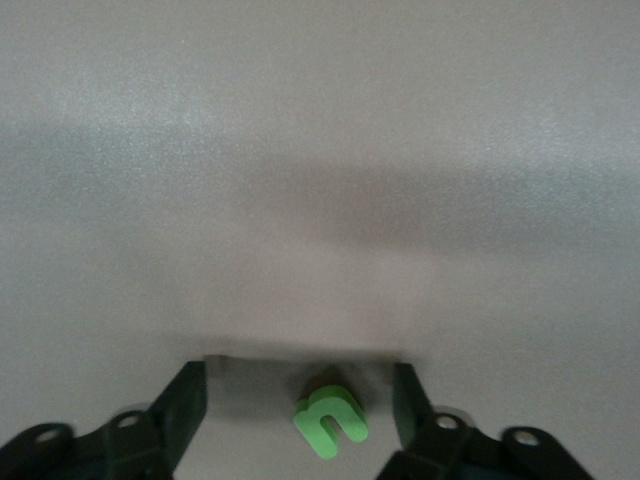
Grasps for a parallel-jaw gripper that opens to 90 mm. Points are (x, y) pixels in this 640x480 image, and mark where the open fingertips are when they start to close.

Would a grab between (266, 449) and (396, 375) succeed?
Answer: Yes

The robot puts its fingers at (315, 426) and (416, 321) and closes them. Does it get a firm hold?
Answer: No

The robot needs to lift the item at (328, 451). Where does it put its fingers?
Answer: [[284, 443], [381, 388]]

